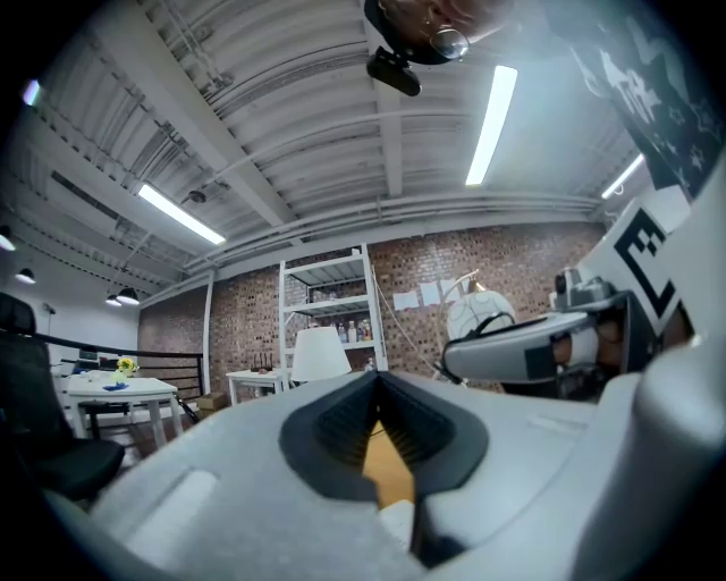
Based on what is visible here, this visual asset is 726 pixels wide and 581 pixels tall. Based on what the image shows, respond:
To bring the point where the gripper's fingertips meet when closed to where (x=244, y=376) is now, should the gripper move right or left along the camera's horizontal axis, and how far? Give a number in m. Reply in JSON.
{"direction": "left", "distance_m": 1.310}

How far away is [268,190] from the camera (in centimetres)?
156.3

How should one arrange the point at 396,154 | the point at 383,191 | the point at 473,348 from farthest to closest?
1. the point at 383,191
2. the point at 396,154
3. the point at 473,348

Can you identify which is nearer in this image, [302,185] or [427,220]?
[302,185]

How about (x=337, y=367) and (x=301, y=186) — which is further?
(x=301, y=186)

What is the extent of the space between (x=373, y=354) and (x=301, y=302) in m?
1.132

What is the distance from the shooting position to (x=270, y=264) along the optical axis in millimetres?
2365

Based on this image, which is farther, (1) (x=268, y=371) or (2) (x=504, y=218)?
(2) (x=504, y=218)

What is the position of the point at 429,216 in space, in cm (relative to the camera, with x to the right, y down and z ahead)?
(87.2, -101.6, 221.7)

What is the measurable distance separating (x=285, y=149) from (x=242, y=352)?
102.66 inches

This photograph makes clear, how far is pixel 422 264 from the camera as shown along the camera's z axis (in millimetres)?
2061

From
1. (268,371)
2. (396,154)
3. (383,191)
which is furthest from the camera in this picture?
(383,191)

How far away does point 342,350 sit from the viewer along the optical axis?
0.563 meters

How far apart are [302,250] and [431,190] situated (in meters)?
2.010

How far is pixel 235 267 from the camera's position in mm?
2461

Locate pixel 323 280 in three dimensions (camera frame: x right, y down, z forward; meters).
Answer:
(-0.538, -0.089, 2.053)

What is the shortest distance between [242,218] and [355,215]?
1637 millimetres

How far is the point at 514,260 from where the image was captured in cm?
188.8

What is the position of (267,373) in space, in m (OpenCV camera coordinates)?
(-1.068, 0.916, 1.543)

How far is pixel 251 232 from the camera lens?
229.2 centimetres

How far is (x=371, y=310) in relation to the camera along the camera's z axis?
142.6cm

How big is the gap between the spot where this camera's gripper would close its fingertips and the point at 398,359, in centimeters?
189.3

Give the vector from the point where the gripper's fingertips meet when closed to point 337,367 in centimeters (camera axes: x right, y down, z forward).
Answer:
(-10.1, 19.3, 38.7)

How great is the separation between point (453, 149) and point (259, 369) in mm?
3269

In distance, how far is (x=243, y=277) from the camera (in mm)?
2390

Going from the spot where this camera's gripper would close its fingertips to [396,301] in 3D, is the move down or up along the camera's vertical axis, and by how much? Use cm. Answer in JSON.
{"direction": "down", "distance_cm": 10.3}

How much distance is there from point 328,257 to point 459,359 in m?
2.294
